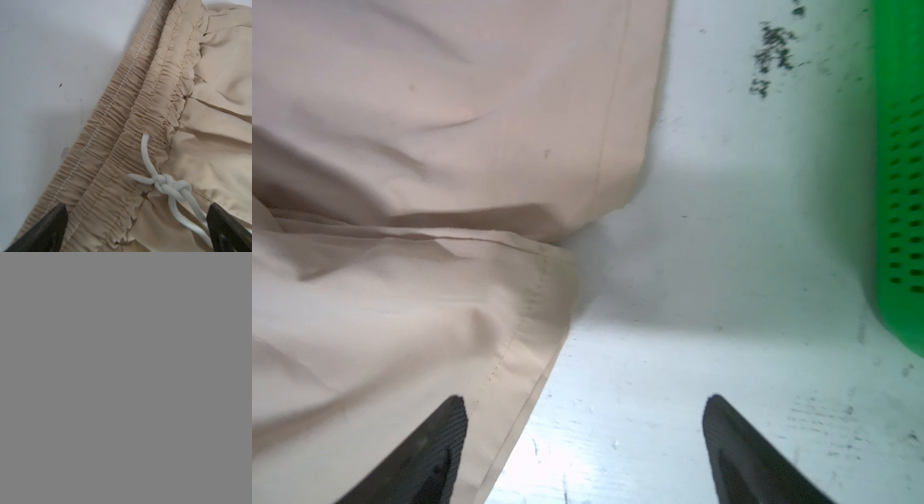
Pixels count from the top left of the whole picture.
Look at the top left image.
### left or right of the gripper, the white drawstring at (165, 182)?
I'm going with right.

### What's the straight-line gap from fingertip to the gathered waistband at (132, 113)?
About 6.6 centimetres straight-line.

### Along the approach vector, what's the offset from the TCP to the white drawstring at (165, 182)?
I'd say 2.6 centimetres.

